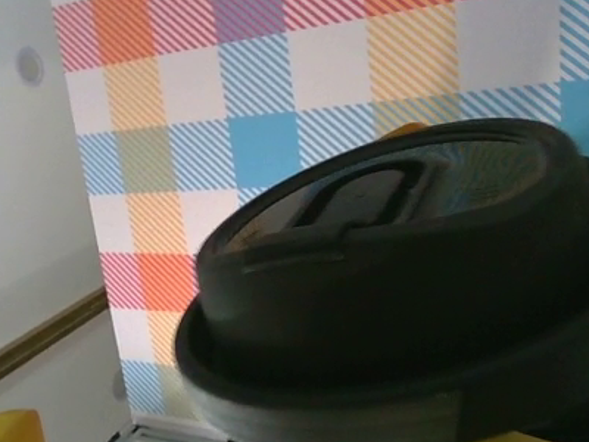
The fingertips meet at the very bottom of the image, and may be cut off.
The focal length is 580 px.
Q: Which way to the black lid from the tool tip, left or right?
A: right
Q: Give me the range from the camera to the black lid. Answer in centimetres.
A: 7.5
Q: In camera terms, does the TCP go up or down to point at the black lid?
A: up
